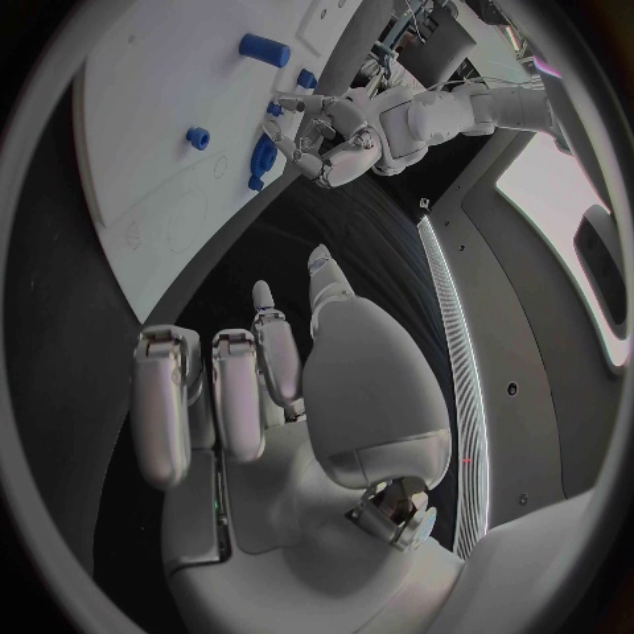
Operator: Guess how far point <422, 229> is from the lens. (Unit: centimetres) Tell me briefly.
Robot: The distance between the lens and point <422, 229> is 243.2cm.
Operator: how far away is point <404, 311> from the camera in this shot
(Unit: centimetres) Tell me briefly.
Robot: Point <404, 311> has a depth from the camera of 116.3cm.
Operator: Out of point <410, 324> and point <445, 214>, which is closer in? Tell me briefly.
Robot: Of point <410, 324> and point <445, 214>, the one in front from the camera's view is point <410, 324>.
